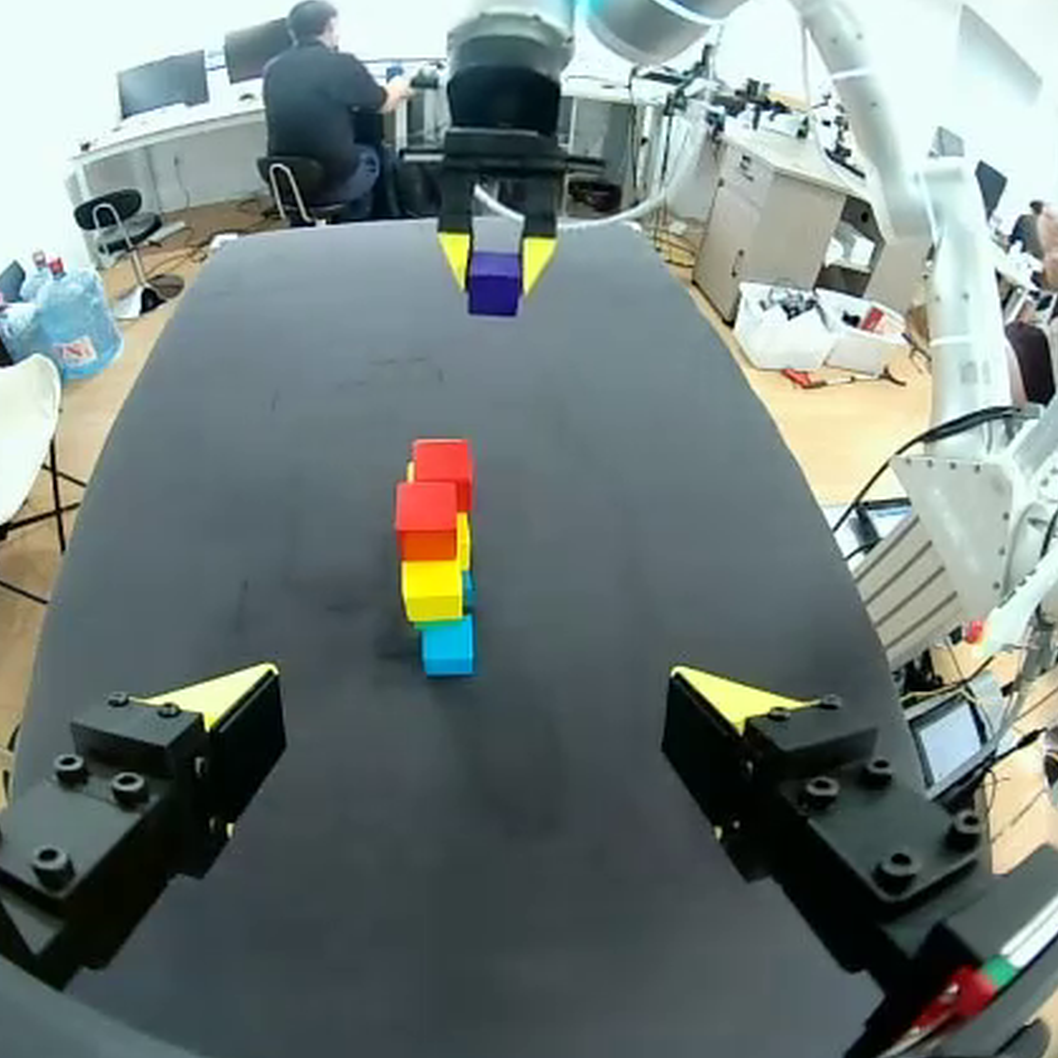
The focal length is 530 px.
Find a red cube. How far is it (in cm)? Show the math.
Pixel: (427, 506)
Edge pixels: (425, 483), (425, 559)
Span in the image = 559 − 483 = 76 px
True span ≈ 3.9 cm
Distance from the camera = focal length × true span / span in the image = 530 × 3.9 / 76 = 27.2 cm
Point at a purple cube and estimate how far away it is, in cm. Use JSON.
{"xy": [493, 268], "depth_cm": 29.8}
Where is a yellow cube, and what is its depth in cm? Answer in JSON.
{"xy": [433, 584], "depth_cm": 27.5}
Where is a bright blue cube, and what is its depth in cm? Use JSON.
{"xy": [450, 640], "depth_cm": 31.2}
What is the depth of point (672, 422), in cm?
48.7
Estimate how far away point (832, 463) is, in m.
1.53
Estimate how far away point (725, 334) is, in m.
1.95
